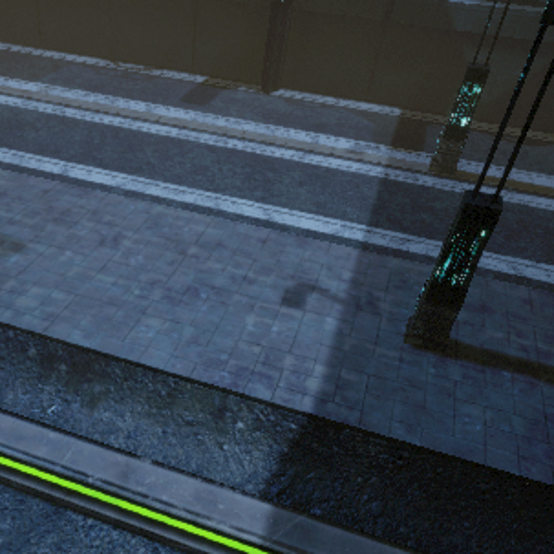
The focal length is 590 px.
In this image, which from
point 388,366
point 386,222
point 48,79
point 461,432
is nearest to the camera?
point 461,432

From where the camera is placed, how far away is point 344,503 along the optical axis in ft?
26.3

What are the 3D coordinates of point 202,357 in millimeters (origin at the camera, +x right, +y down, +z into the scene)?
(-1179, 1261, 8890)

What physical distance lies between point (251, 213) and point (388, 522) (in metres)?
7.37

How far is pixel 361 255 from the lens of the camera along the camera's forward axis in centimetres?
1229

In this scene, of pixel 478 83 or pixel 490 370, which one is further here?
pixel 478 83

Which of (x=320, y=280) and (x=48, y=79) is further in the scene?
(x=48, y=79)

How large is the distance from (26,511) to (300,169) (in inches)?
429

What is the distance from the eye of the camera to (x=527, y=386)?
31.3 feet

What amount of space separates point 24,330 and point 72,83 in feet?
42.3

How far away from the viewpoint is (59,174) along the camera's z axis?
1358cm

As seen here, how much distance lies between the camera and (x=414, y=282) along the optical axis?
11.7 meters

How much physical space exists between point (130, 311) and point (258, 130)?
9.41 m

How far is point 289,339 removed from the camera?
962 cm

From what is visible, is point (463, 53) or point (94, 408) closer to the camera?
point (94, 408)

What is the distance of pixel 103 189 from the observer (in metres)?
13.2

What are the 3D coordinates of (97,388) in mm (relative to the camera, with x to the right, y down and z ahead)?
(-2791, 1734, 8635)

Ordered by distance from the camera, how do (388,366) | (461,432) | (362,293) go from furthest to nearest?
(362,293), (388,366), (461,432)

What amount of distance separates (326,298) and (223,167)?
5.75 m

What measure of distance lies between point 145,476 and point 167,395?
1536mm

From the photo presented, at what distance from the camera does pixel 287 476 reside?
26.8 ft

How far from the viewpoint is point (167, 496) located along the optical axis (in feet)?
23.1

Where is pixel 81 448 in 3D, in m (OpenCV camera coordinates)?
(-2.66, 2.34, 7.42)
